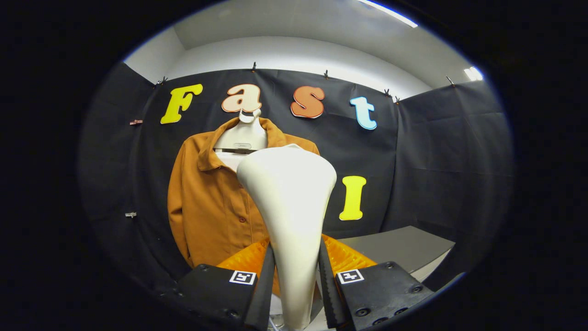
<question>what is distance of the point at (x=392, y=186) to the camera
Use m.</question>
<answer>About 0.806 m.</answer>
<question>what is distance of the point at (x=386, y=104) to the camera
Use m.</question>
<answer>About 0.769 m.</answer>
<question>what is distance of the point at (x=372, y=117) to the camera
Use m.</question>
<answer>About 0.736 m.</answer>
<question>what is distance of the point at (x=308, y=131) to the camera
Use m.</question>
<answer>About 0.632 m.</answer>
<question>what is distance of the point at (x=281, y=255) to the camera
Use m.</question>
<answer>About 0.098 m.</answer>
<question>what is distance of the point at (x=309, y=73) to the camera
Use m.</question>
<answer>About 0.627 m.</answer>
